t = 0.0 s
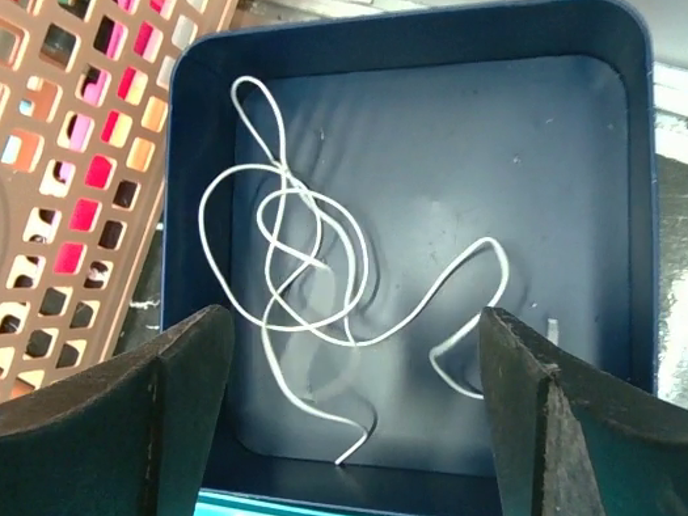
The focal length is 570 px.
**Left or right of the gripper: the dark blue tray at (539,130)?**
right

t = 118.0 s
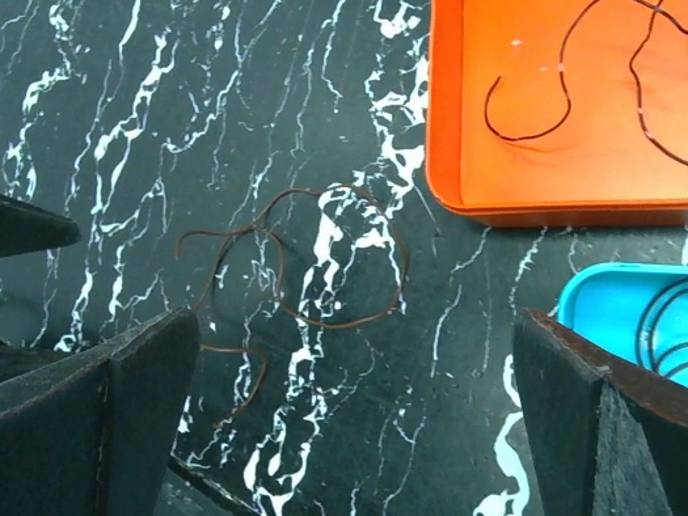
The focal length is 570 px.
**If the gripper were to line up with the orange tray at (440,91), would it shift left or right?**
From what I can see, right.

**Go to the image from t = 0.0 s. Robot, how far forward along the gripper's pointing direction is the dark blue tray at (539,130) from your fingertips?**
That'd be 11.6 cm.

